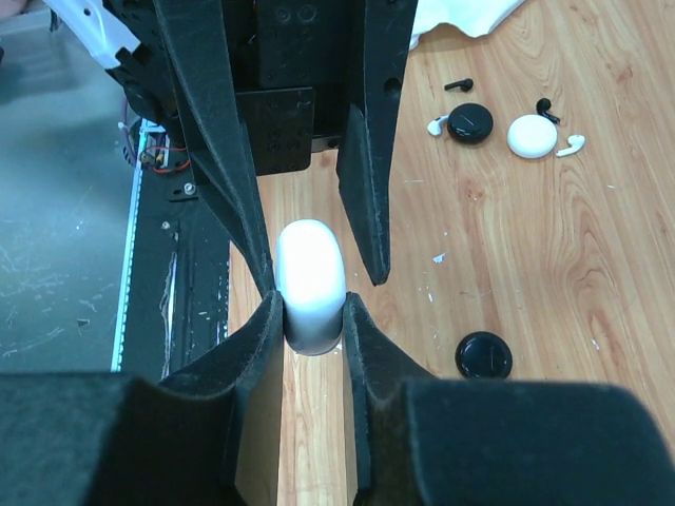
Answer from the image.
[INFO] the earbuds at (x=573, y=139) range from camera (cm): 43.4
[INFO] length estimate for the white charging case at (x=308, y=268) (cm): 4.7
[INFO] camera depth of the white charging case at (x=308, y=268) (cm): 13.2
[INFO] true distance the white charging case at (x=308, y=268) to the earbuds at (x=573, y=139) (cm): 41.9
